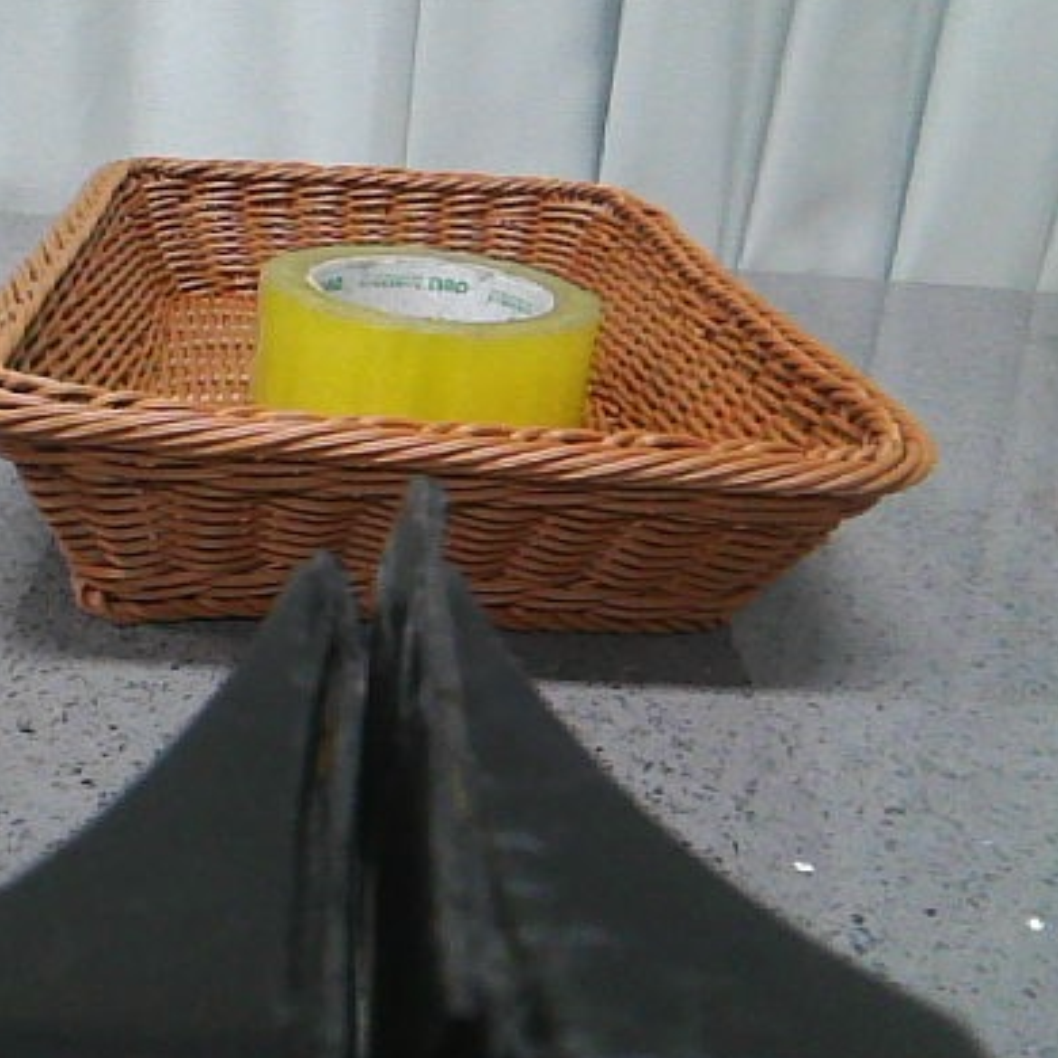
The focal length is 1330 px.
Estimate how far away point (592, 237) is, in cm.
60.2
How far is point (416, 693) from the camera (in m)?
0.095
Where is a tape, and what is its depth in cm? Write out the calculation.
Position in the image: (370, 326)
Edge pixels: (262, 323), (592, 344)
Size in pixels = √((592 − 262)² + (344 − 323)²) = 331 px
Real size ≈ 10.2 cm
Distance from the camera = focal length × real size / size in pixels = 1330 × 10.2 / 331 = 41.0 cm
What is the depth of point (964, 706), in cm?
33.6
